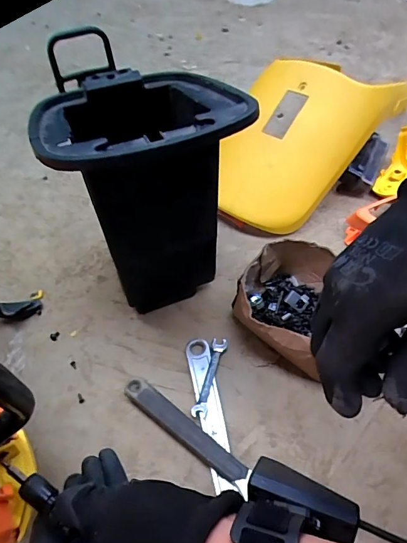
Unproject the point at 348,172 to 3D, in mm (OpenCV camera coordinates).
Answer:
(306, -209, 811)

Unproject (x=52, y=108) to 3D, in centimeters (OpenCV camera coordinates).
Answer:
(-21.3, -23.0, 54.3)

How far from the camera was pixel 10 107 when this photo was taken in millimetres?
1229

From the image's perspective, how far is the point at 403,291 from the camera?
200 mm

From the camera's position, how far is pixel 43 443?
526mm

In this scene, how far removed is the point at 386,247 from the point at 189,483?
0.424m

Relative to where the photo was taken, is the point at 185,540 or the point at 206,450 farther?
the point at 206,450

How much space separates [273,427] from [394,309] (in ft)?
1.284

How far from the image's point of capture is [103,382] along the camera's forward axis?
1.972 ft

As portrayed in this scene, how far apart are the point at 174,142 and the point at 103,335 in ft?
1.309

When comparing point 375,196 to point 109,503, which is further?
point 375,196

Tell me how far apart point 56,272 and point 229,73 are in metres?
0.964

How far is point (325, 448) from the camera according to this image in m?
0.522

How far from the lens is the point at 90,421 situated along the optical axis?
556 millimetres

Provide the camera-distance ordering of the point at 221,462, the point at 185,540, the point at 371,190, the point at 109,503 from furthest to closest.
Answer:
the point at 371,190, the point at 221,462, the point at 109,503, the point at 185,540

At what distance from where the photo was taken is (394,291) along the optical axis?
0.660 ft

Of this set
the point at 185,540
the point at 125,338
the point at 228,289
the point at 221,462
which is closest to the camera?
the point at 185,540

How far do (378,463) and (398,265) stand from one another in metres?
0.416

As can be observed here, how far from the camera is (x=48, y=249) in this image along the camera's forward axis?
31.24 inches

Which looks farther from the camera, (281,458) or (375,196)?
(375,196)

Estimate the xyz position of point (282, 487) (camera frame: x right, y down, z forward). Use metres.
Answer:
(0.051, 0.140, 0.248)

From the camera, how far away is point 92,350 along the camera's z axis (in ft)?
2.094

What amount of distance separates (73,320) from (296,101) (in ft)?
2.609
